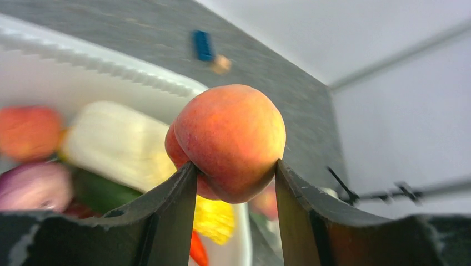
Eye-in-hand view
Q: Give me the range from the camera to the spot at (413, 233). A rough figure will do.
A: Somewhere near 33 millimetres.
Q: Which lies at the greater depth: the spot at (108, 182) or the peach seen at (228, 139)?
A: The spot at (108, 182) is the farther one.
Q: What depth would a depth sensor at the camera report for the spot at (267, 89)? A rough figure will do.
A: I'd say 668 millimetres.
